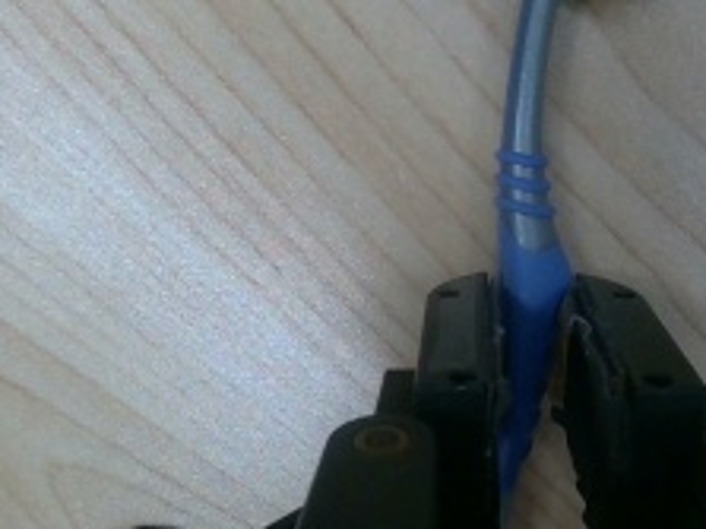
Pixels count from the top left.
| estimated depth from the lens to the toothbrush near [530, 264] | 8 cm. |
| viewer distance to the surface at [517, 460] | 9 cm. |
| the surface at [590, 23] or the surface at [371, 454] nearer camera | The surface at [371, 454]. |
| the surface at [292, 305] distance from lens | 11 cm. |
